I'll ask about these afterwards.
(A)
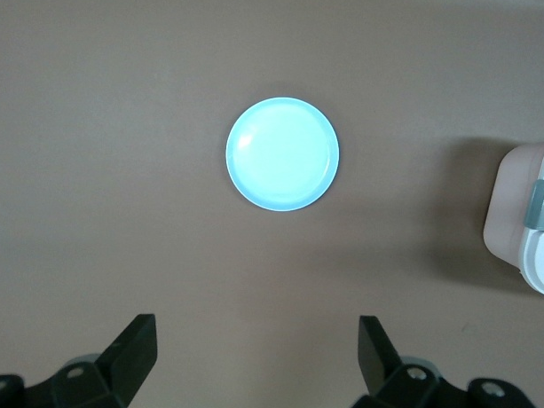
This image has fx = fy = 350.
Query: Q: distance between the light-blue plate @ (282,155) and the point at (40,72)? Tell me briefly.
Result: About 42.2 centimeters apart.
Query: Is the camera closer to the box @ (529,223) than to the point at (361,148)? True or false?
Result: true
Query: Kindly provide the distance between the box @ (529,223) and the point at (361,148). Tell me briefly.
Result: ~26.1 centimeters
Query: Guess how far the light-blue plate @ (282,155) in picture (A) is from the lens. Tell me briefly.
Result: Looks like 57.8 centimeters.
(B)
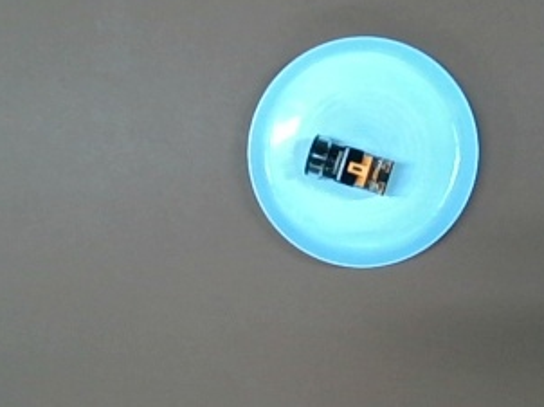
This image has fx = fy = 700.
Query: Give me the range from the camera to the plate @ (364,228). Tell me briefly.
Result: Around 57.7 centimeters.
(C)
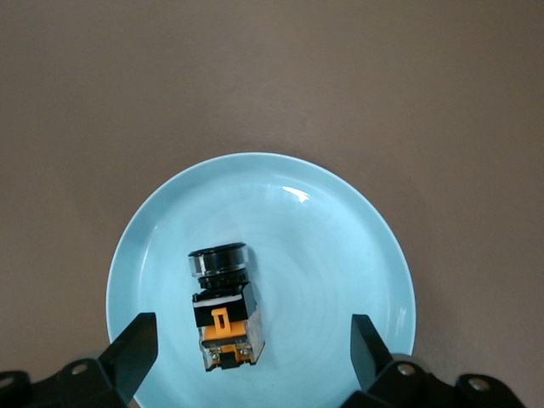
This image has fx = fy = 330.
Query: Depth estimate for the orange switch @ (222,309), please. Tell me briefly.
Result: I'd estimate 18.0 centimeters.
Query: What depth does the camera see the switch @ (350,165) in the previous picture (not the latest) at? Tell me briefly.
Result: Approximately 54.1 centimeters.
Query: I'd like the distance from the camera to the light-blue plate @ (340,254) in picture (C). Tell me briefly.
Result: That's 20.1 centimeters.
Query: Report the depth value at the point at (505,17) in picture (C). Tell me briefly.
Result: 19.7 centimeters from the camera.
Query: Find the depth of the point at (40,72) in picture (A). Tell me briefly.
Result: I'd estimate 57.0 centimeters.
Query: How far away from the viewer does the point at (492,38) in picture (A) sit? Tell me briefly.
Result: About 55.3 centimeters.
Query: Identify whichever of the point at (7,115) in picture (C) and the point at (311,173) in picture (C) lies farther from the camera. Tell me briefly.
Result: Probably the point at (7,115) in picture (C).
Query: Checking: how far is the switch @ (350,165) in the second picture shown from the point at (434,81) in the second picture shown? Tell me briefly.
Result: Estimated: 9.8 centimeters.
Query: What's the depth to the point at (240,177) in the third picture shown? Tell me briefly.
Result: 20.7 centimeters or so.
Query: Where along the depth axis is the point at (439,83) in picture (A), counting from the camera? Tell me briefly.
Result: Depth: 56.4 centimeters.
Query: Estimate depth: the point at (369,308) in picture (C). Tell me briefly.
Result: 19.7 centimeters.
